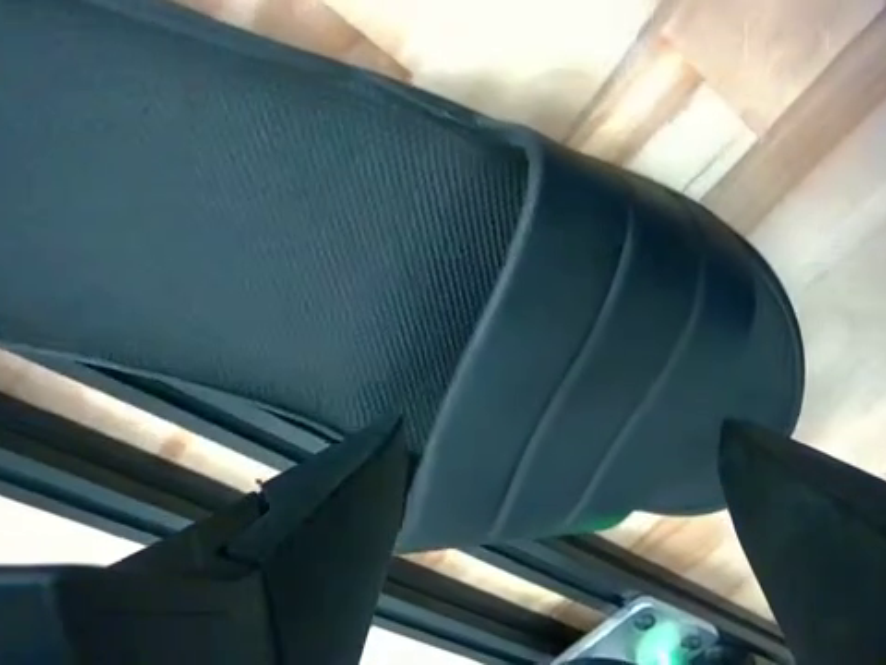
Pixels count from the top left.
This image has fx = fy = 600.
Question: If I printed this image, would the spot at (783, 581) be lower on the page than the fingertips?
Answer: yes

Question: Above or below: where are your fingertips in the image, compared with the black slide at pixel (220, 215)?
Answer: below

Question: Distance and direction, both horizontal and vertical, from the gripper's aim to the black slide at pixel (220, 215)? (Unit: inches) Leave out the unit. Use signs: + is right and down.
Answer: -3.0, -1.4

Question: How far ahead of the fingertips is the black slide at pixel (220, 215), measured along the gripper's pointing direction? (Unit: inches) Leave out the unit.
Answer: 1.6

